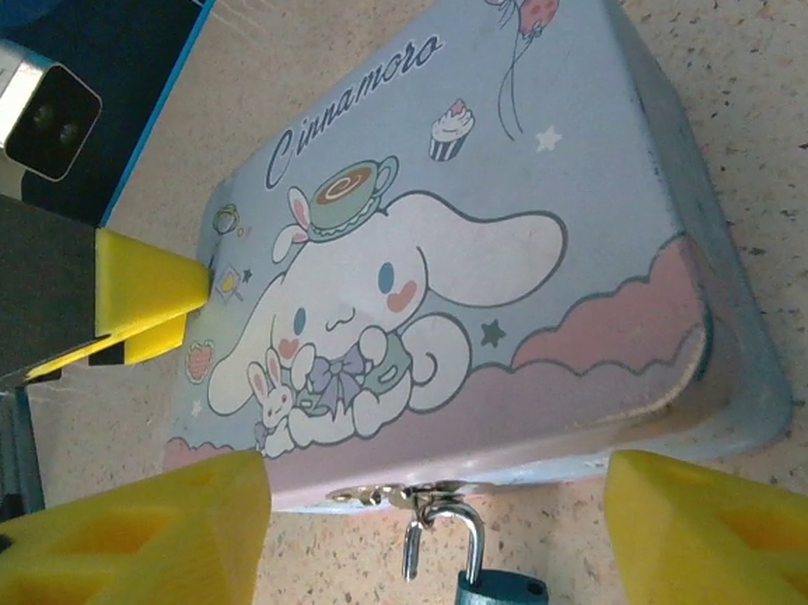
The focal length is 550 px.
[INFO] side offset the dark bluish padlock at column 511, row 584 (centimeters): right by 2.1
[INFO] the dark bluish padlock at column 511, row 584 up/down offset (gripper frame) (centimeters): down by 6.8
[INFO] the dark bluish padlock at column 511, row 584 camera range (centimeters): 14.7
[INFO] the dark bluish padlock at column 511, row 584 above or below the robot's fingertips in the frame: below
